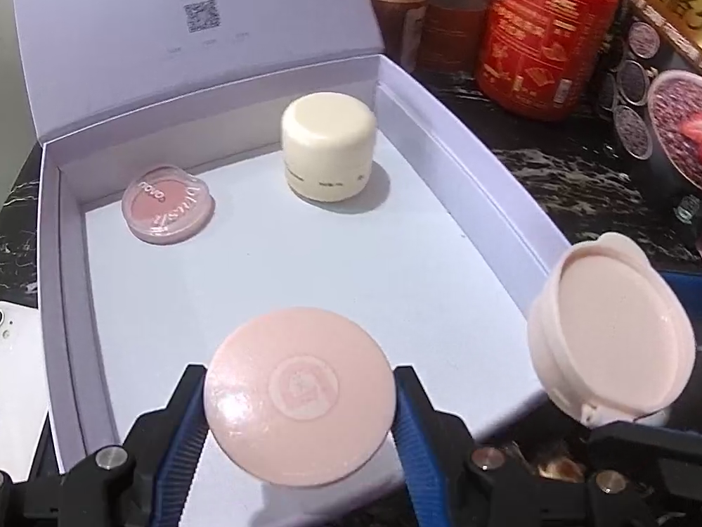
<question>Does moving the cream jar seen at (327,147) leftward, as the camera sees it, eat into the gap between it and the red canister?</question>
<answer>No.</answer>
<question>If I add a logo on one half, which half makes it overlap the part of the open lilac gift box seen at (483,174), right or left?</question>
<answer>Right.</answer>
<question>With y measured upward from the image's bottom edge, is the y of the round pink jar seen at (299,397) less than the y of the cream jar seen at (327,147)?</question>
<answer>Yes.</answer>
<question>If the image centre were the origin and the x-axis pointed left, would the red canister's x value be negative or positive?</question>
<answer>Negative.</answer>
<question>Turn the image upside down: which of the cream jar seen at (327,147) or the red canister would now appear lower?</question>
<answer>The red canister.</answer>
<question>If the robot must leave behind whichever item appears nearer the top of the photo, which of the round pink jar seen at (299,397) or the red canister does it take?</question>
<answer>The round pink jar.</answer>
